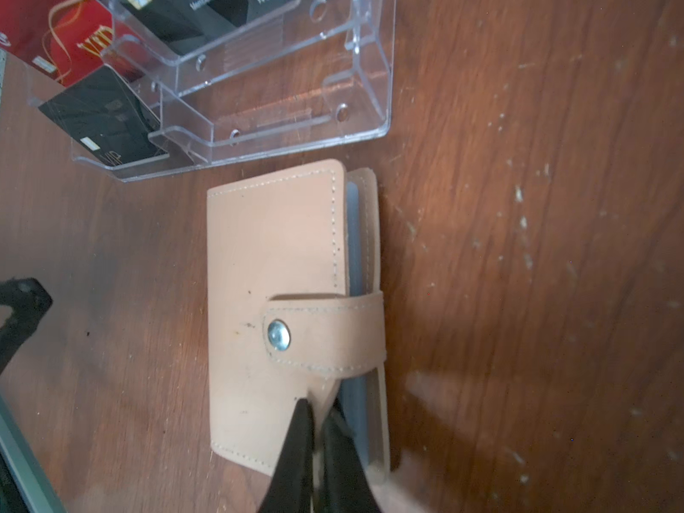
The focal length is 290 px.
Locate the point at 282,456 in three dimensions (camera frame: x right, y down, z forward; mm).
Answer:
(-14, 45, 69)

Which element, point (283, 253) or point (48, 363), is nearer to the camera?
point (283, 253)

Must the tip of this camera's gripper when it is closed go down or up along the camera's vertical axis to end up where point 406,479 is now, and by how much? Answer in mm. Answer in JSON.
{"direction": "down", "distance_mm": 23}

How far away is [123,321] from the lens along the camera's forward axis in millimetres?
191

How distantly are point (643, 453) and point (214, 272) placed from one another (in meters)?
0.140

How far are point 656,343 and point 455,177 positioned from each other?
64mm

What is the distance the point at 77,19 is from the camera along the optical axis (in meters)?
0.118

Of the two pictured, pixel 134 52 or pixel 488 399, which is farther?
pixel 134 52

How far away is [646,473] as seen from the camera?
80 mm

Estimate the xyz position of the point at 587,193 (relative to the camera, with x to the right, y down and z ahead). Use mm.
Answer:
(68, -17, 86)

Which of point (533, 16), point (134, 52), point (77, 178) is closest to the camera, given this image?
point (533, 16)

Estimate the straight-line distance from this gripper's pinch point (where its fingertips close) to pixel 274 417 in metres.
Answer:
0.016

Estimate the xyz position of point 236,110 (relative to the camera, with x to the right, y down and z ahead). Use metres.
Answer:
(-0.057, -0.073, 0.147)

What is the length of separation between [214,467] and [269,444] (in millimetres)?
73

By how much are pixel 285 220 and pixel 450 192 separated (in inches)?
2.23

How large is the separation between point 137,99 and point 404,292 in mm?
147

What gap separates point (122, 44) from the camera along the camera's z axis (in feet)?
0.366

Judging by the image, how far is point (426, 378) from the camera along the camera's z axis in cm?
10.2

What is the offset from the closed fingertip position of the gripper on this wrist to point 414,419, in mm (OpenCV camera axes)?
(34, 4, 8)

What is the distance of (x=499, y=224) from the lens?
95mm

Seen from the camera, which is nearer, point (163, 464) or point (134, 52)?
point (134, 52)

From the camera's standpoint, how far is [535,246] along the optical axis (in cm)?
9.1

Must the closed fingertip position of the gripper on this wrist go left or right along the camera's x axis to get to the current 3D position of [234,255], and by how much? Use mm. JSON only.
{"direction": "left", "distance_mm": 33}

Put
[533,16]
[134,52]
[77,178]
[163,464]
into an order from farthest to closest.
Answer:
1. [77,178]
2. [163,464]
3. [134,52]
4. [533,16]

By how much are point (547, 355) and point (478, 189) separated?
1.96 inches

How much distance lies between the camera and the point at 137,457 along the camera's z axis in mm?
178

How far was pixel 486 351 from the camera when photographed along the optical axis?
0.095m
